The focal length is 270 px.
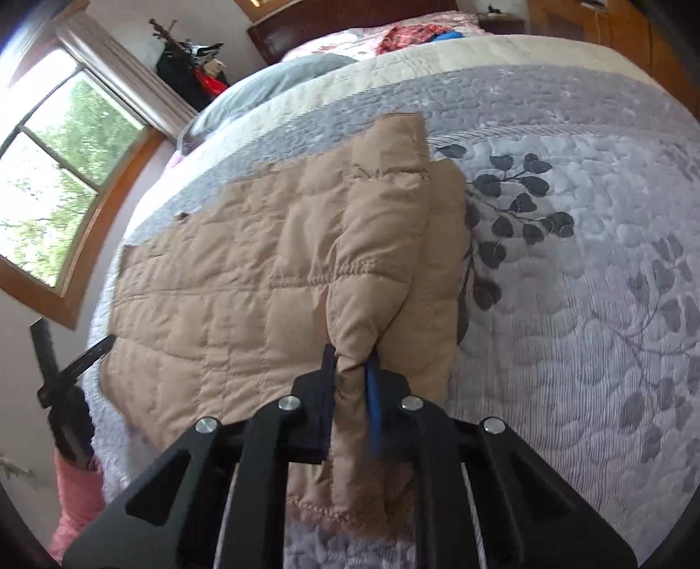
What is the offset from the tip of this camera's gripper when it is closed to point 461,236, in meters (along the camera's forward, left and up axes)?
(0.003, -0.058, 0.063)

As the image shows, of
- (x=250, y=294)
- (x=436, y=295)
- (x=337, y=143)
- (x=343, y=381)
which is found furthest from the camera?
(x=337, y=143)

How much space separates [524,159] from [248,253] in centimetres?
22.1

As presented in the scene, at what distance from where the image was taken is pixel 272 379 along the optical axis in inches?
5.44

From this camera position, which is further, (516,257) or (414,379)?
(516,257)

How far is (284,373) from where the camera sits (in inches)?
5.41

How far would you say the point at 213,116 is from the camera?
2.362 ft

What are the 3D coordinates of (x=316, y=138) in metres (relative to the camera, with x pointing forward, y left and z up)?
(0.278, 0.041, 0.172)

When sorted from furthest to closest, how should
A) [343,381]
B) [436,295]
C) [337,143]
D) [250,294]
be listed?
[337,143] > [250,294] > [436,295] > [343,381]

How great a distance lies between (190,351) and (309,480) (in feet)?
0.410

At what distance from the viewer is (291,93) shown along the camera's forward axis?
0.421m

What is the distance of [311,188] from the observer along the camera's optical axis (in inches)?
7.21

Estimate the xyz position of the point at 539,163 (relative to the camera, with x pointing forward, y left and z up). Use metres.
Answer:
(0.149, -0.142, 0.093)

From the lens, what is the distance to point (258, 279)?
0.168 metres

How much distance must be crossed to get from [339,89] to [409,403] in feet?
1.393

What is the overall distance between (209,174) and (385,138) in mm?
382

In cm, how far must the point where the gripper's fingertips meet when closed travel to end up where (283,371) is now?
4.1

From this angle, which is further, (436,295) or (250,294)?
(250,294)

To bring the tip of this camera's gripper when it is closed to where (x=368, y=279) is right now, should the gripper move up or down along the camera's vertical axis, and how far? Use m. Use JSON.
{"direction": "up", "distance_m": 0.039}

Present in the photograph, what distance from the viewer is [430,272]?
0.126 m

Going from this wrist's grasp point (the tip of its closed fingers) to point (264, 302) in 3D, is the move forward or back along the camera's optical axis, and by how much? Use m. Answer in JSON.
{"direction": "forward", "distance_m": 0.029}

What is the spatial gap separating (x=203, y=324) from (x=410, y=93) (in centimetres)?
31.8

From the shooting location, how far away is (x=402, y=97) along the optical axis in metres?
0.248

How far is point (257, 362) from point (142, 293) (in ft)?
0.685

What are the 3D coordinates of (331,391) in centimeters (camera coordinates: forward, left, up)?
(8.7, 0.7, -3.7)

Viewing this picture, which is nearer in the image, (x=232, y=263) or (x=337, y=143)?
(x=232, y=263)

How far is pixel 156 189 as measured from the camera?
23.65 inches
